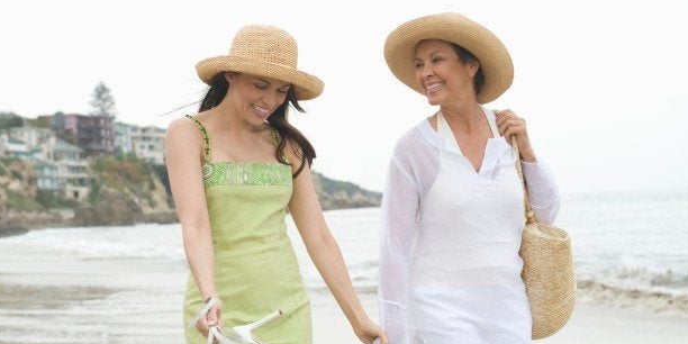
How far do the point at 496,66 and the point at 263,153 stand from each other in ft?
3.13

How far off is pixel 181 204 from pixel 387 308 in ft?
3.00

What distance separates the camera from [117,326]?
909 cm

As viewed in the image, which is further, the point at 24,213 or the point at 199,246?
the point at 24,213

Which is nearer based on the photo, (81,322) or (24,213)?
(81,322)

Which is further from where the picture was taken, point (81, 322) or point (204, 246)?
point (81, 322)

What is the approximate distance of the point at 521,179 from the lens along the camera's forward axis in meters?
3.46

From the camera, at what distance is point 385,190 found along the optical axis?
353cm

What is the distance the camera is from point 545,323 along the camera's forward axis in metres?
3.46

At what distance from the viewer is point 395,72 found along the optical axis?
3.77 m

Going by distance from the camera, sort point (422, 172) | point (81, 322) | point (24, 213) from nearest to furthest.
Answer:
point (422, 172) → point (81, 322) → point (24, 213)

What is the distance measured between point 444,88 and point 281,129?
0.62 meters

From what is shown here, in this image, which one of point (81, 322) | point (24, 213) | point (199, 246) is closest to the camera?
point (199, 246)

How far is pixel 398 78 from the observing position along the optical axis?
3.79 meters

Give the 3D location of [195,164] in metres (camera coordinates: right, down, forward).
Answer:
(-0.47, -0.02, 3.01)

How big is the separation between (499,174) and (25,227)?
72.2 metres

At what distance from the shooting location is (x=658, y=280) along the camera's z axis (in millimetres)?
15145

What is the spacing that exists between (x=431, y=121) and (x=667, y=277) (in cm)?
1326

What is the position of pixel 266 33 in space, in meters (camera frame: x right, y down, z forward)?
(-0.26, -0.47, 3.20)

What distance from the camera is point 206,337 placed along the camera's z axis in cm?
281

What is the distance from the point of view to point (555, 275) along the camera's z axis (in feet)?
11.3

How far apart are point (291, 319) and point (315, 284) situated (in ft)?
33.8

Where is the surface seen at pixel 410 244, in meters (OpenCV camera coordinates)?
(0.24, 0.26, 3.45)
